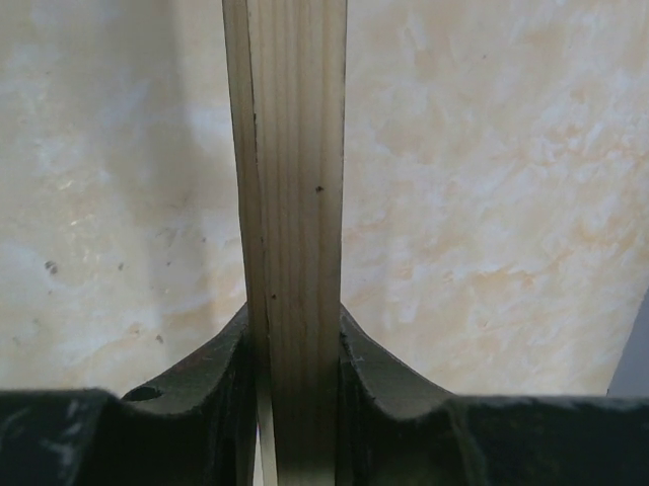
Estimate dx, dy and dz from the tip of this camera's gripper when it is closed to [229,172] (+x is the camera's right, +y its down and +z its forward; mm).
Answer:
(-29, -51, 32)

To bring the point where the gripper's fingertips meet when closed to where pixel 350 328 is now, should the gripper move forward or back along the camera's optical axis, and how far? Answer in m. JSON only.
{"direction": "back", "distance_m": 0.036}

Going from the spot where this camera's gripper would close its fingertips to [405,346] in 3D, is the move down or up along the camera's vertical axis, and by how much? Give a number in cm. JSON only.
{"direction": "down", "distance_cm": 4.0}

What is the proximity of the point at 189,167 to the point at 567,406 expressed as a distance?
163 mm

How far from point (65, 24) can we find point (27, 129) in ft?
0.123

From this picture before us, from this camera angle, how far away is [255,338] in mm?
93

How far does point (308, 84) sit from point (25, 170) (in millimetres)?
132

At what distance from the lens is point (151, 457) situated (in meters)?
0.041

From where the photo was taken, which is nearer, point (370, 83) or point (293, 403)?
point (293, 403)

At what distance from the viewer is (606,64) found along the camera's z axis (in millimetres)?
230

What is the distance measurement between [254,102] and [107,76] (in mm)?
108

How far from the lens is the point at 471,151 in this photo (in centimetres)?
22.1

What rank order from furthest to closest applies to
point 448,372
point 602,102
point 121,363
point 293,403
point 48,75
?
point 448,372
point 602,102
point 121,363
point 48,75
point 293,403

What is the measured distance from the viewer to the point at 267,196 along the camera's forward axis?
7.6cm

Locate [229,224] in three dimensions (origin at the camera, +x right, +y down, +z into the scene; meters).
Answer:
(-0.041, -0.008, 0.189)

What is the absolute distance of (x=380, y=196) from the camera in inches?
8.37

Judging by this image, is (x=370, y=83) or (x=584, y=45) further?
(x=584, y=45)

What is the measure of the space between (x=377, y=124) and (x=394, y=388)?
14.3 centimetres

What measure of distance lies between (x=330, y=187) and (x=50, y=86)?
0.407 ft

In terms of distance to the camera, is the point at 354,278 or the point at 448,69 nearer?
the point at 448,69

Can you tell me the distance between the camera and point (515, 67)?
0.210 metres

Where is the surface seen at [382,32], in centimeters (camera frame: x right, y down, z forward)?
(2.4, -8.6, 18.0)

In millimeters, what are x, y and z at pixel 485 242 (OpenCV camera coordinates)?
(90, 0, 251)

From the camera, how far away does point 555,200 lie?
25.8 cm

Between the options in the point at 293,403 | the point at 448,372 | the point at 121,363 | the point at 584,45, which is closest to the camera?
the point at 293,403

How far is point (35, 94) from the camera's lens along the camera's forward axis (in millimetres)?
144

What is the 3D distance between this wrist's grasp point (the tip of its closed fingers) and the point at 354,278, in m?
0.083
